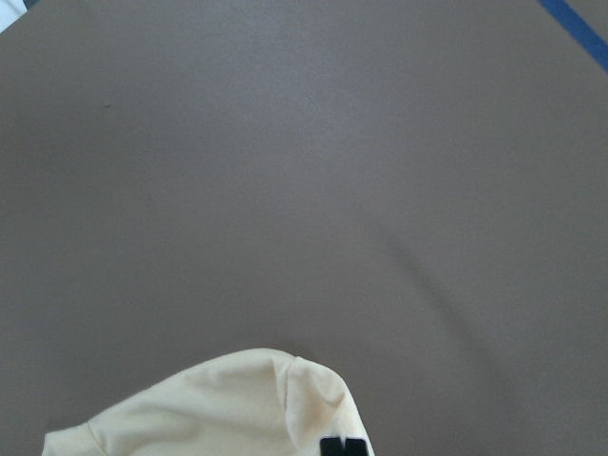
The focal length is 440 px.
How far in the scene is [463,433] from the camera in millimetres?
208

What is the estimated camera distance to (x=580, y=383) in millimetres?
205

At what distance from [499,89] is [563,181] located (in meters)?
0.056

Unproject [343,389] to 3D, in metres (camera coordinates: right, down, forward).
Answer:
(0.017, 0.074, 0.198)

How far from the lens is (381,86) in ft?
0.754

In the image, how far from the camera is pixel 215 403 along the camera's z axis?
0.216m

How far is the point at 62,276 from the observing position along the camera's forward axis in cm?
23.7

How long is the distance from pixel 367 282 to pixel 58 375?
0.556ft

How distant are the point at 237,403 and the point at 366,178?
5.06 inches

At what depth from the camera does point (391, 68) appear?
23.0 cm

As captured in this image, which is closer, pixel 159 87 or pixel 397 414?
pixel 397 414

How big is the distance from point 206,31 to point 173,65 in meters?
0.026

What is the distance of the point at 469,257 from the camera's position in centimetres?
21.6

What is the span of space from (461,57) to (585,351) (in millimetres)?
156

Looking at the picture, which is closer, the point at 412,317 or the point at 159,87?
the point at 412,317

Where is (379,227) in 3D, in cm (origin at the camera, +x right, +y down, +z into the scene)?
(3.8, 0.0, 22.2)

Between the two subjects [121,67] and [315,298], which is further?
[121,67]

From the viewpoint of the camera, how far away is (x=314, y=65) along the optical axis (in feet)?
0.770

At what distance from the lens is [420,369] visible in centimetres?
21.3

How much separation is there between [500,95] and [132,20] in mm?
205

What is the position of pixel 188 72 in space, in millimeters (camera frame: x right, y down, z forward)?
(-64, -85, 242)
